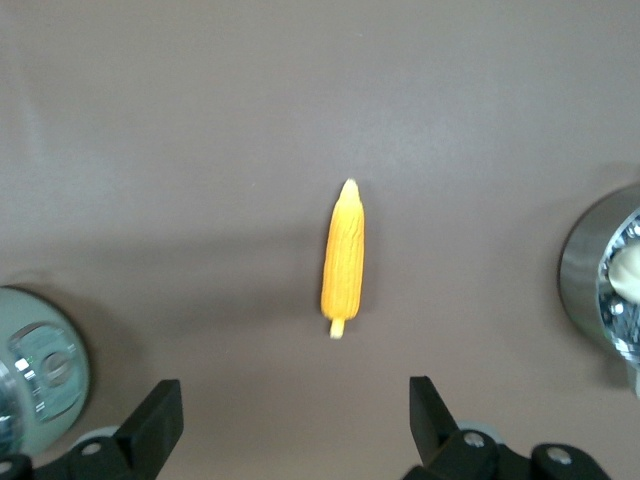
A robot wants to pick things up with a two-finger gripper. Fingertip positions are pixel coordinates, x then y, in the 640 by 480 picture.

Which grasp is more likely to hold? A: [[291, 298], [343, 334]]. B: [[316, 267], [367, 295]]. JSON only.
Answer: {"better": "B", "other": "off_balance"}

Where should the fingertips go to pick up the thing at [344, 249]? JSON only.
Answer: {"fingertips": [[317, 257], [370, 261]]}

